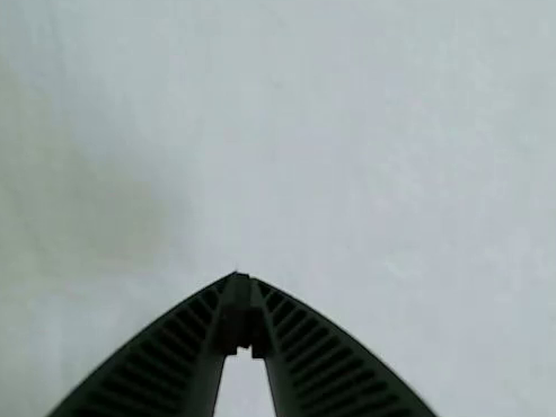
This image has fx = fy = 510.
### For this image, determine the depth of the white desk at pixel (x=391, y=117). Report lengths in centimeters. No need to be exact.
16 cm

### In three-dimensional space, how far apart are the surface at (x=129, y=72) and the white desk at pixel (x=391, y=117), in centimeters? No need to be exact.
8 cm

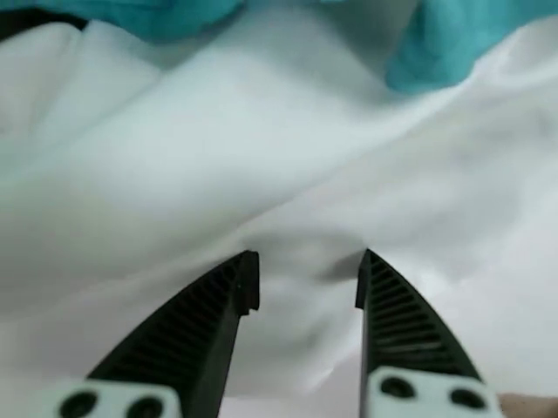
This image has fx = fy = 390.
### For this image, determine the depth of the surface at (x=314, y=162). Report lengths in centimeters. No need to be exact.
15 cm

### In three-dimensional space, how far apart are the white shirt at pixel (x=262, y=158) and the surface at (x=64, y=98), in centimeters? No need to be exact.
8 cm

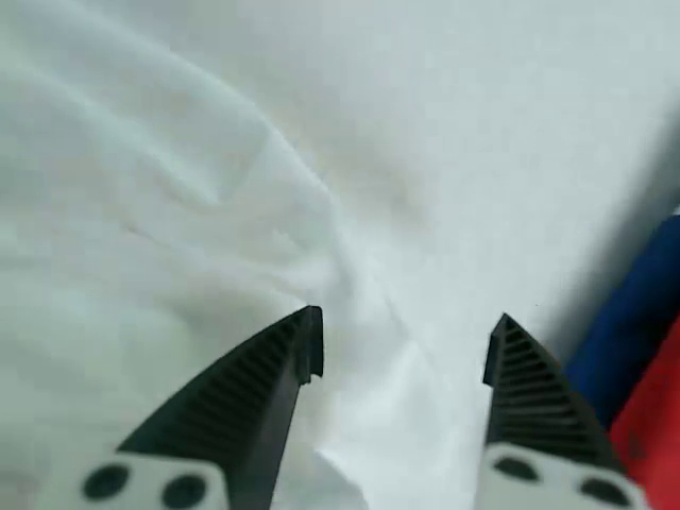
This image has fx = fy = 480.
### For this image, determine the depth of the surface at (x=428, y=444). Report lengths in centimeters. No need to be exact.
17 cm

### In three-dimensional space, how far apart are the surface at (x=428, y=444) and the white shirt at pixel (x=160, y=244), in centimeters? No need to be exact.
12 cm

